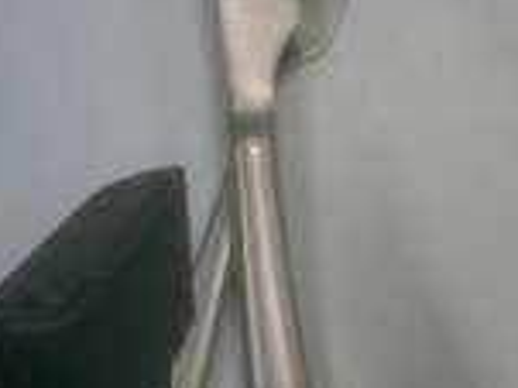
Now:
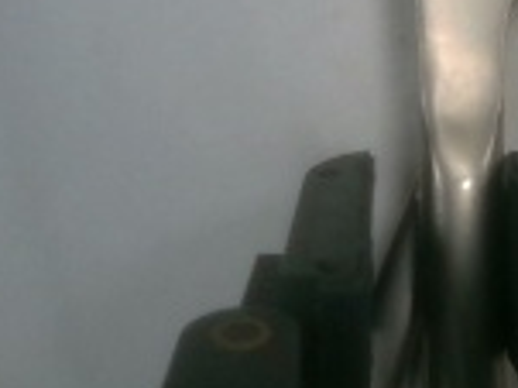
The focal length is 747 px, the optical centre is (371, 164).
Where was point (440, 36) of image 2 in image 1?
[237, 75]
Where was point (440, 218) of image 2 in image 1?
[242, 177]
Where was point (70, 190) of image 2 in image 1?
[3, 198]
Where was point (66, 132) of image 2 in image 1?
[1, 162]
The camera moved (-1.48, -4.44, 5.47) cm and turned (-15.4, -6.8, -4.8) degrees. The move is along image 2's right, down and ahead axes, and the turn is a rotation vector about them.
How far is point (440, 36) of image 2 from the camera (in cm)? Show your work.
In image 1: (237, 75)
Lens distortion: small
With the camera's turn undone = (237, 75) rotated by (15.4, 6.8, 4.8) degrees = (338, -146)
Disparity in y = -146 - 36 = -182 px
Pixels from centre = -146 - 164 = -310 px
Depth = (focal length * move down - pixels from centre * move ahead) / disparity = (747 * (-4.44) - (-310) * 5.47) / (-182) = (-3316.68 - (-1695.7)) / (-182) = -1620.98 / (-182) = 8.9 cm
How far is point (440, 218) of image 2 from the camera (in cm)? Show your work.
In image 1: (242, 177)
Lens distortion: small
With the camera's turn undone = (242, 177) rotated by (15.4, 6.8, 4.8) degrees = (337, -34)
Disparity in y = -34 - 218 = -252 px
Pixels from centre = -34 - 164 = -198 px
Depth = (focal length * move down - pixels from centre * move ahead) / disparity = (747 * (-4.44) - (-198) * 5.47) / (-252) = (-3316.68 - (-1083.06)) / (-252) = -2233.62 / (-252) = 8.9 cm
